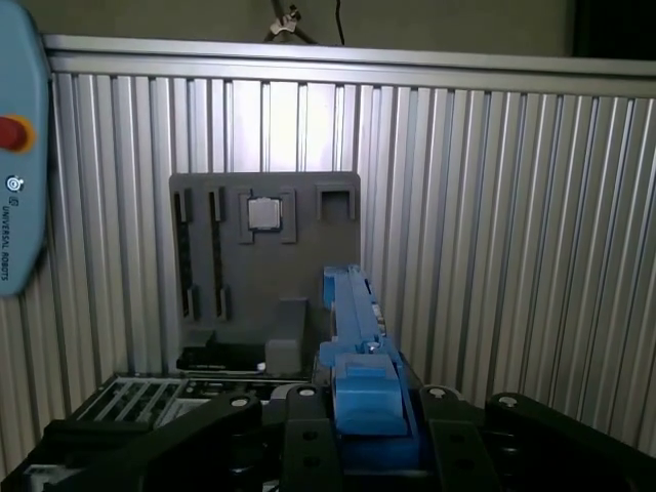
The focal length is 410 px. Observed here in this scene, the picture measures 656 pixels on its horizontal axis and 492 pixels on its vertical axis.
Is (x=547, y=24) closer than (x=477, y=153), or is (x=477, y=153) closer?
(x=477, y=153)

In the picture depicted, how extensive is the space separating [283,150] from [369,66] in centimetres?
12.5

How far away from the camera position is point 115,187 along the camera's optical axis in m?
0.435

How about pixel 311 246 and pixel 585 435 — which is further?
pixel 311 246

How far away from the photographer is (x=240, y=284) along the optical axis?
0.453 metres

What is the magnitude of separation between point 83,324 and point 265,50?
36.8cm

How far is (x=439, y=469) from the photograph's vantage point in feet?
0.258

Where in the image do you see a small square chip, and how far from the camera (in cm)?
(263, 212), 43.0 cm

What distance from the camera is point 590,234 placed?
18.29 inches

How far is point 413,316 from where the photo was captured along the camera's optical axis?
1.563 feet

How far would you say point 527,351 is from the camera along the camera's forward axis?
1.610 ft

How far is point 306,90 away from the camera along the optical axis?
42.5 cm

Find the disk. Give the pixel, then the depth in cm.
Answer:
[353,308], 19.0 cm

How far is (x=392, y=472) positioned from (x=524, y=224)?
1.405 ft

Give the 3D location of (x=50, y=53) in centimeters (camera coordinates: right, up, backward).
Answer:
(-28.6, 20.2, -41.1)

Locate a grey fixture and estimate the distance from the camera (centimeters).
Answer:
(265, 267), 45.0 centimeters

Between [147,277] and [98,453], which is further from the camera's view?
[147,277]

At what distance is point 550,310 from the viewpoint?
0.481m

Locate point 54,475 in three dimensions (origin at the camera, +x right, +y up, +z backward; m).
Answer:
(-0.220, -0.180, -0.322)

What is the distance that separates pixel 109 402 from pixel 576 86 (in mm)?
599
